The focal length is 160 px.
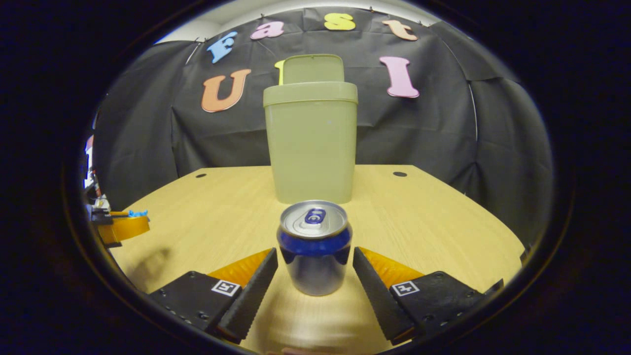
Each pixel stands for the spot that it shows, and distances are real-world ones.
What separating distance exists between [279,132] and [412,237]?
0.340m

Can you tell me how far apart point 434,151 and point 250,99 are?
97.0 centimetres

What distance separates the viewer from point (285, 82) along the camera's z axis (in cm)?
39.0

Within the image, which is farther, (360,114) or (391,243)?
(360,114)

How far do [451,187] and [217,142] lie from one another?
107.8cm

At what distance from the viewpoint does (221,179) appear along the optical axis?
1.795 ft

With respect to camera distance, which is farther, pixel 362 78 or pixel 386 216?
pixel 362 78

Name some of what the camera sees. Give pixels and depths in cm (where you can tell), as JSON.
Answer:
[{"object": "pop can", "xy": [314, 246], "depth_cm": 10.4}, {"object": "bin", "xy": [311, 142], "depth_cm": 30.8}, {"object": "paper", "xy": [138, 214]}]

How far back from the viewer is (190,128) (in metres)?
0.643

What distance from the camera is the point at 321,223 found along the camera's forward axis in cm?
11.7

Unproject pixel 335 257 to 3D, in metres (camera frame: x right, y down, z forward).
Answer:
(0.015, 0.066, 0.110)

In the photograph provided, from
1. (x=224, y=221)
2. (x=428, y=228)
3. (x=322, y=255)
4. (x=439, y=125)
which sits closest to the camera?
(x=322, y=255)

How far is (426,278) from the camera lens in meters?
0.063

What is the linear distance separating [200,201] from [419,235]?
1.785 ft

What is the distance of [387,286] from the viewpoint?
2.92 inches

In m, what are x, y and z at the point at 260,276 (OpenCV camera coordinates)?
(-0.043, 0.082, 0.095)

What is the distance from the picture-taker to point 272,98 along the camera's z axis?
0.868ft

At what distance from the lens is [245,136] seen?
69.5 centimetres
